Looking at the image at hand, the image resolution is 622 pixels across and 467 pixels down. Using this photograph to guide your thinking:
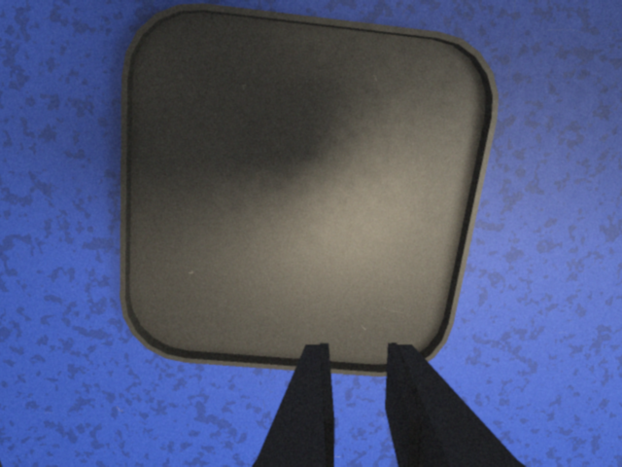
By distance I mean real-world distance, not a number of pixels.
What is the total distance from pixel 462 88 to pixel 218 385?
0.605 feet

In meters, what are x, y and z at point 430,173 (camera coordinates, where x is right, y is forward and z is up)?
(0.054, 0.225, 0.027)

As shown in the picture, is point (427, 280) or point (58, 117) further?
point (427, 280)

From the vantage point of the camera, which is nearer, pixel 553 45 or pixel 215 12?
pixel 215 12

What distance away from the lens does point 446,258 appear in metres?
0.237

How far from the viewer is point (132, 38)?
203mm

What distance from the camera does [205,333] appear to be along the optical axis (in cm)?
23.9

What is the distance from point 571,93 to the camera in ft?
0.728

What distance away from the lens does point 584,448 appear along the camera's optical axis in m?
0.277

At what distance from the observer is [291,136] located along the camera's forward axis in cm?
21.6

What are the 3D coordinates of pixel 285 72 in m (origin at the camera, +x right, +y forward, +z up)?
(-0.011, 0.208, 0.068)

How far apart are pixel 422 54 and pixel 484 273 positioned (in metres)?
0.108

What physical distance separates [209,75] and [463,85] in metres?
0.109

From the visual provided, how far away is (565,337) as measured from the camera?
0.256m

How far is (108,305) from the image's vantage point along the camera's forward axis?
235mm

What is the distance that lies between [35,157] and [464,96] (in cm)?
19.0
